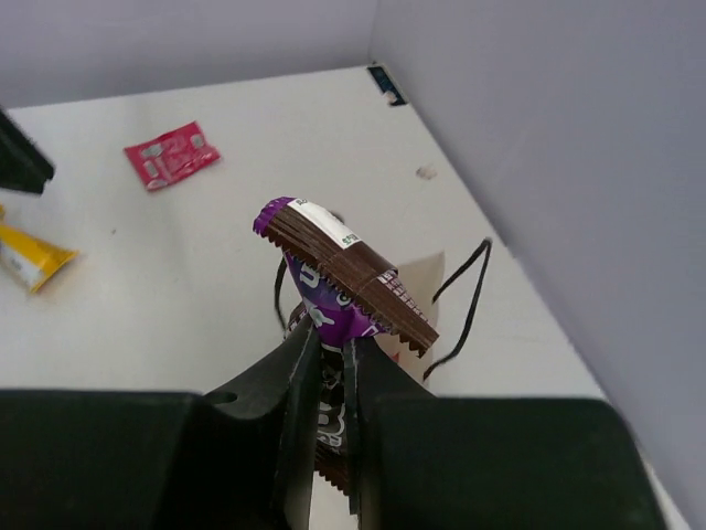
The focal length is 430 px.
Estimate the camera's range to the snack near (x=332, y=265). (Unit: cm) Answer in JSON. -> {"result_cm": 12.0}
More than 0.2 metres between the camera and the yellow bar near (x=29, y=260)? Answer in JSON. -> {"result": true}
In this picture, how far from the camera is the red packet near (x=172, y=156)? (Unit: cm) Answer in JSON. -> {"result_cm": 59.8}
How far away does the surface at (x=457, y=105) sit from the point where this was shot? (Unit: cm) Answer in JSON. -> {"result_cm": 64.3}
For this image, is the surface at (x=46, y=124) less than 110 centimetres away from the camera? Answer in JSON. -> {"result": true}
